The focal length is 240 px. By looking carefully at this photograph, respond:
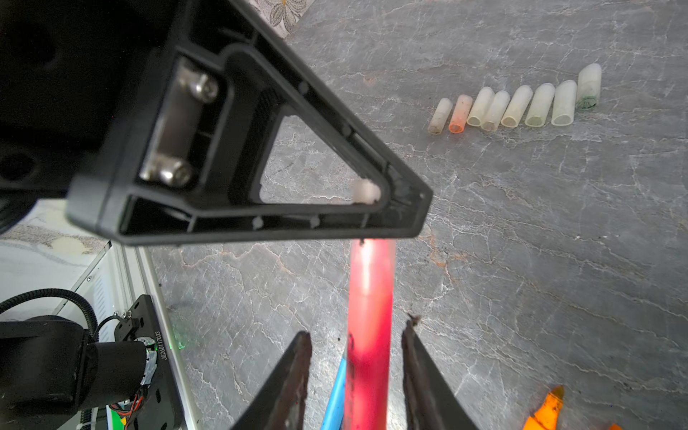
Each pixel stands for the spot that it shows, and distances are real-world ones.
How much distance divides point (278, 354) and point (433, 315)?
166mm

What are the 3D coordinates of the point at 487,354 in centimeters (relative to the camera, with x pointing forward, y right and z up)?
(18.6, 10.2, -10.6)

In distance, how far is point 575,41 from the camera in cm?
24.5

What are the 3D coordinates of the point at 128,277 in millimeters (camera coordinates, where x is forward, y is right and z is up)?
(422, -389, -115)

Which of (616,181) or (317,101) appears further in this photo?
(616,181)

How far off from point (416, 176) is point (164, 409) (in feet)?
1.265

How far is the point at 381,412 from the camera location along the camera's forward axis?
0.082 m

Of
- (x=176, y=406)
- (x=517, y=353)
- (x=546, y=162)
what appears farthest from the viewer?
(x=176, y=406)

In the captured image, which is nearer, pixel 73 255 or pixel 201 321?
pixel 201 321

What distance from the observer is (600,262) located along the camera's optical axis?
17.7 centimetres

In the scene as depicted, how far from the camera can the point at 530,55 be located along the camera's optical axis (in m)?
0.260

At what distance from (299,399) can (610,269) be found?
0.728 feet

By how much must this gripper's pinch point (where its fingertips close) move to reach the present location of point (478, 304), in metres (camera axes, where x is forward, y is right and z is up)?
(0.105, 0.104, -0.025)

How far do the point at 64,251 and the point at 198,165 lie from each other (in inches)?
25.66

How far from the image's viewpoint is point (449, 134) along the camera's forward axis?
0.267 m

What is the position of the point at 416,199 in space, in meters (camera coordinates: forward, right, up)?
(0.075, 0.020, 0.002)

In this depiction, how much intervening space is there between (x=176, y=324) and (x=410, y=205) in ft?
1.323

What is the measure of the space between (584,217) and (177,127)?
0.261 m

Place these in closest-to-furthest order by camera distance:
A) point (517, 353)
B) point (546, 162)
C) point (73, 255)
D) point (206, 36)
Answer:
point (206, 36) → point (517, 353) → point (546, 162) → point (73, 255)

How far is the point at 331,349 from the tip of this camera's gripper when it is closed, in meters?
0.163

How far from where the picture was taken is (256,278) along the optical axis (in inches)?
12.09

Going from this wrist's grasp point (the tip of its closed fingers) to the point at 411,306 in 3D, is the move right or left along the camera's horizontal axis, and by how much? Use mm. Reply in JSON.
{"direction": "right", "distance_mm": 54}

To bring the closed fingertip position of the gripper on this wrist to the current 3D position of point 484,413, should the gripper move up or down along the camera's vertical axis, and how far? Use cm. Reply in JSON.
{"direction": "down", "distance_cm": 8.9}

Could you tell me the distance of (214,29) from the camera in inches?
2.40

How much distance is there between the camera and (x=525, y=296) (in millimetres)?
189

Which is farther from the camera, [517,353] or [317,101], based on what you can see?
[517,353]

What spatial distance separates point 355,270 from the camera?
0.264ft
